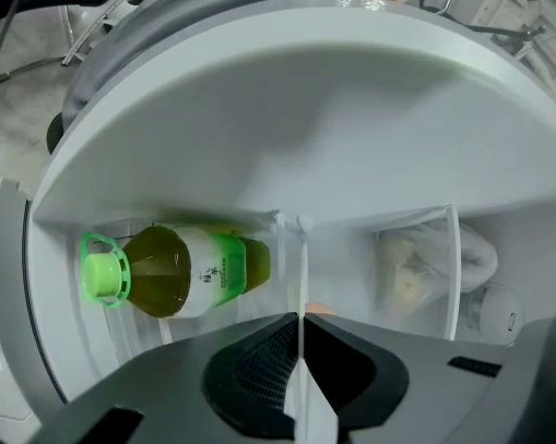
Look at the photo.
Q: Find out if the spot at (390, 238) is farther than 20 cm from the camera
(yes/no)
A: Yes
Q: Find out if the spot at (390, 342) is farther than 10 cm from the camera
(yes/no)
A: No
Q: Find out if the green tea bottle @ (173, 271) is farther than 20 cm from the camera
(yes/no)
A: No
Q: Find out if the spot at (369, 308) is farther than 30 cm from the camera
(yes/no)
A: Yes
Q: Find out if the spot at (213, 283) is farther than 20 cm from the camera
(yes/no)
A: No
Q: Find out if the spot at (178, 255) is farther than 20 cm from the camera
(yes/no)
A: No
